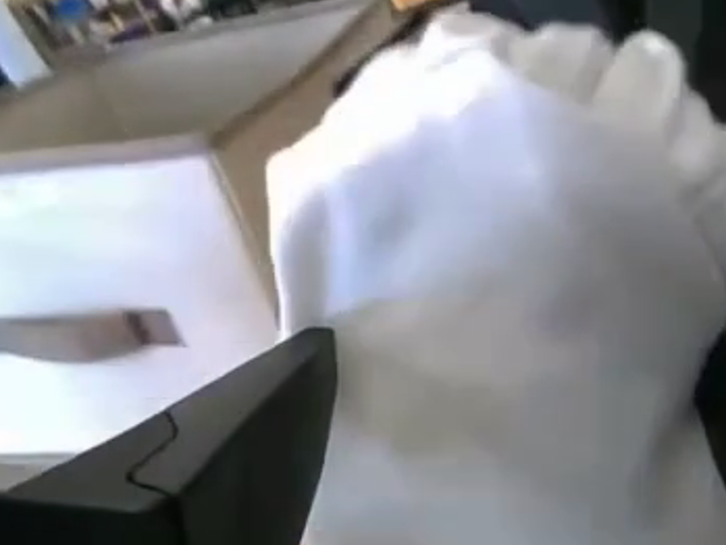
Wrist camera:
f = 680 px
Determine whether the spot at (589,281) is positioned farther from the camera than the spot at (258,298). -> No.
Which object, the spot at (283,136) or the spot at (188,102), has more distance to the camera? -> spot at (188,102)
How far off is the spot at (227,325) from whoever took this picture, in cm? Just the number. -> 36.3
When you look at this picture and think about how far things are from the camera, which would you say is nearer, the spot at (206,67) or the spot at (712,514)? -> spot at (712,514)
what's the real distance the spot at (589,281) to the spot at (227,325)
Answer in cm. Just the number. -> 29.3
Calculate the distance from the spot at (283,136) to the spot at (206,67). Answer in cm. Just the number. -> 26.3
